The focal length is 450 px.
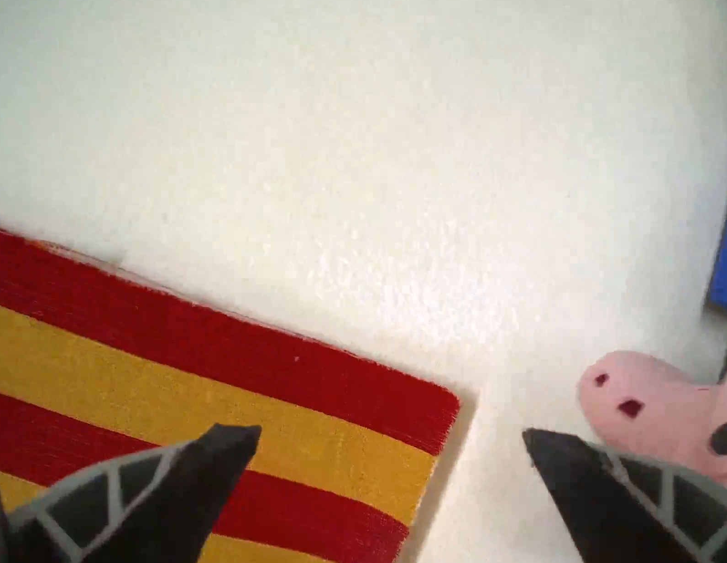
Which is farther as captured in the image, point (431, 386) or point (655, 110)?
point (655, 110)

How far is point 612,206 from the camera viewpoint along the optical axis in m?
0.338

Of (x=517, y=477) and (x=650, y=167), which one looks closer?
(x=517, y=477)

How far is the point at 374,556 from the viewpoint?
0.280 metres

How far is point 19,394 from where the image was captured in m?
0.246

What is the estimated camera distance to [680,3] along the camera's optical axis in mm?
356

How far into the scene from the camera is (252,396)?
27.6 centimetres

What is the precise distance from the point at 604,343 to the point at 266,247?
270 mm

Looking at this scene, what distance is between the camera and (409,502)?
28.1 cm

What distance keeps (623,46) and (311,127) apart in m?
0.272

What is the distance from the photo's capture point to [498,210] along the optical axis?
0.318 meters

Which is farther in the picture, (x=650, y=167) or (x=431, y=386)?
(x=650, y=167)

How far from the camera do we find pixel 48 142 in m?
0.259

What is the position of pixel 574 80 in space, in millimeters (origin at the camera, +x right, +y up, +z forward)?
(163, 159, 331)

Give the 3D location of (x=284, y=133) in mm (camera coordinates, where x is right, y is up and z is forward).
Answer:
(-51, 95, 288)

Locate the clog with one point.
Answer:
(694, 433)

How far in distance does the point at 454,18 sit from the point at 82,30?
0.816ft

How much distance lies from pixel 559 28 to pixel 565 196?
134 mm
